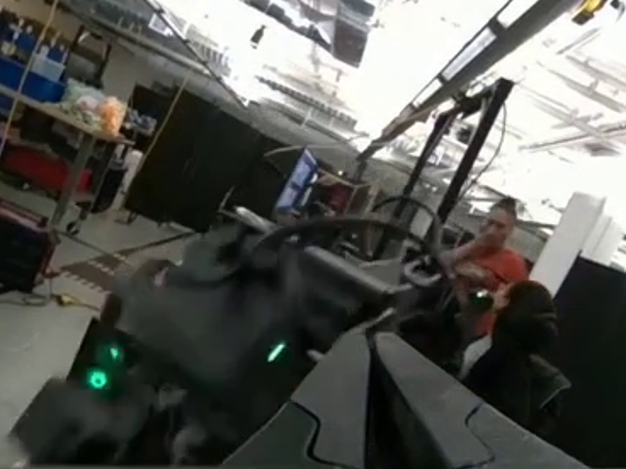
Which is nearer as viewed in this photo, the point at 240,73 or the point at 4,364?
the point at 4,364

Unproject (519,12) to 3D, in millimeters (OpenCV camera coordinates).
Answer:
(962, -1030, 2591)

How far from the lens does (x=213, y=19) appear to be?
16.408 feet

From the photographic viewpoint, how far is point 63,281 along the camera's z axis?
142.35 inches

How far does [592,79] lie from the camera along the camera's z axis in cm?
375.2

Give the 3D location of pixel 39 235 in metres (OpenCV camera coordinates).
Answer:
(-1.593, 0.008, 3.232)

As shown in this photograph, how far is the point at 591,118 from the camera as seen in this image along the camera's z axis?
4.193 meters

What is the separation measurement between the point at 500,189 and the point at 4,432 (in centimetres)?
402.8

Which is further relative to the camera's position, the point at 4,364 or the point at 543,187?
the point at 543,187

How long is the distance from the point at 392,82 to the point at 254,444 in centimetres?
511.1

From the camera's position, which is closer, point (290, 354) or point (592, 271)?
point (290, 354)

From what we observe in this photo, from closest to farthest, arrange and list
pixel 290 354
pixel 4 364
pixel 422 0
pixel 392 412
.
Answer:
pixel 392 412 → pixel 290 354 → pixel 4 364 → pixel 422 0

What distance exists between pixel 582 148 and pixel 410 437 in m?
5.035

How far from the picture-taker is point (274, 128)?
5.147 metres

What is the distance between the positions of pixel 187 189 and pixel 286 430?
533.3cm

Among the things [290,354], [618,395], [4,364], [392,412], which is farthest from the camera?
[618,395]

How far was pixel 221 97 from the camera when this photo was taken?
5.135 meters

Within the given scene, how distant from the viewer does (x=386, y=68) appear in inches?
189.89

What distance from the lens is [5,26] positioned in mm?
4746

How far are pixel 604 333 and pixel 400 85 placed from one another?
8.663 feet

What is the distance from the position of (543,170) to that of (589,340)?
171.3 centimetres

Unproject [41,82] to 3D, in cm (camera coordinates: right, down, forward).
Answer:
(-204.9, -114.6, 423.8)

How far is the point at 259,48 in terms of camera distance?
501.3 cm
